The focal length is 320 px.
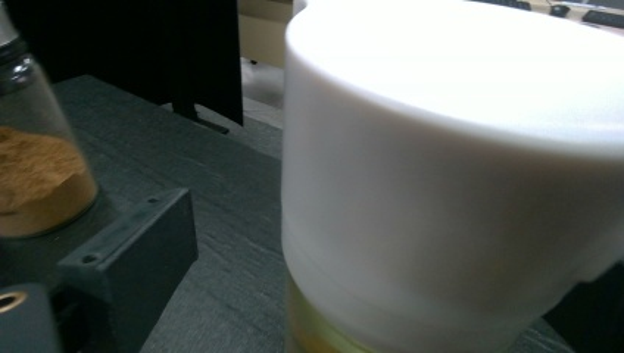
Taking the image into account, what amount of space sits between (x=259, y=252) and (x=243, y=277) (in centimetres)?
2.5

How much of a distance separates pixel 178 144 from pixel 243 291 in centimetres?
20.6

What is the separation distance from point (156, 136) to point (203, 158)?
75mm

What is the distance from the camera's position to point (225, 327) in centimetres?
21.0

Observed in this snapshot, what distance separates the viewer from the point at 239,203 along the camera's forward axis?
11.71 inches

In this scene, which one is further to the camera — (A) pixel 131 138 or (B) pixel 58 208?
(A) pixel 131 138

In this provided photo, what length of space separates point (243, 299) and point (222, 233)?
65 mm

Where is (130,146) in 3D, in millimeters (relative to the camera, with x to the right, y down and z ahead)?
(-203, -34, 356)

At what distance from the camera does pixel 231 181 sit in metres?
0.320

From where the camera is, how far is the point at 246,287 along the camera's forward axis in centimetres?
23.3

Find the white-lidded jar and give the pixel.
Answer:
[456, 184]

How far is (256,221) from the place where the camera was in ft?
0.926

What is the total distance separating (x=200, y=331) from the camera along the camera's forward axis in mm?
207

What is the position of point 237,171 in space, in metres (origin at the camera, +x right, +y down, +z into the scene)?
(-0.077, -0.005, 0.333)

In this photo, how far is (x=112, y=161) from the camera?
0.333 meters

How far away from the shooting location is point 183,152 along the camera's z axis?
13.88 inches

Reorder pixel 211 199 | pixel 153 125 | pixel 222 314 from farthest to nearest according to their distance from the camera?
pixel 153 125
pixel 211 199
pixel 222 314

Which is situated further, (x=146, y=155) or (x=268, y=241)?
(x=146, y=155)
